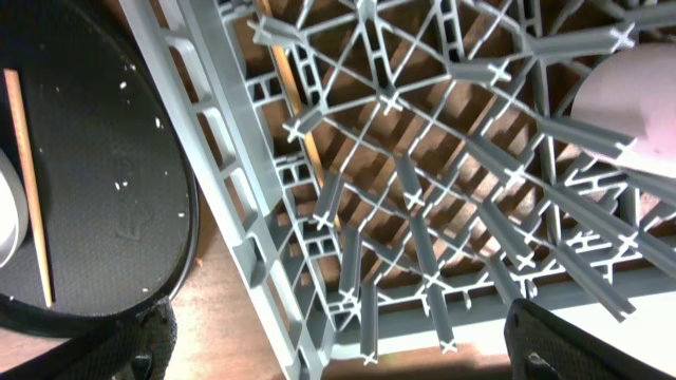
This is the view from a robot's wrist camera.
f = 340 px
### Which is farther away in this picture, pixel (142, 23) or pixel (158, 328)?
pixel (142, 23)

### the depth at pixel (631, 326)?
30.9 cm

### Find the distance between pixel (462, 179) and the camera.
27.7 cm

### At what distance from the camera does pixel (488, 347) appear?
33.5 cm

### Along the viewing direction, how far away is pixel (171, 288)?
32.5 cm

